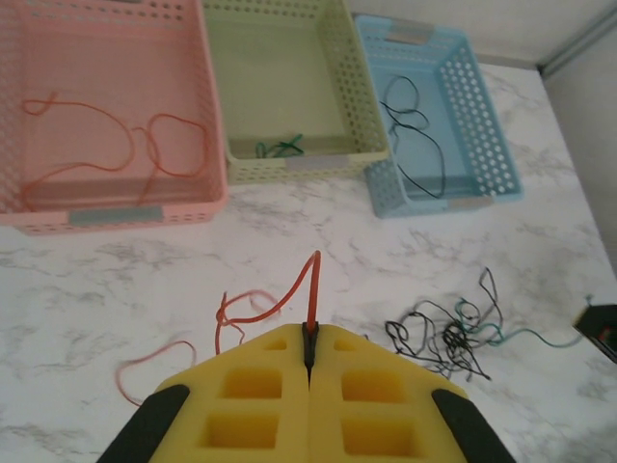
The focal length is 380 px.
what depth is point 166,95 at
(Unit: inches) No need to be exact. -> 19 in
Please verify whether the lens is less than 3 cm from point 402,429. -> No
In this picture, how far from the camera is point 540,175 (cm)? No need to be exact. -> 68 cm
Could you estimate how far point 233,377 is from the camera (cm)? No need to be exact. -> 7 cm
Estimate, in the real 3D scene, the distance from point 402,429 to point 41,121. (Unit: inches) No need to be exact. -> 20 in
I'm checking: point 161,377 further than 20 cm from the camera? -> Yes
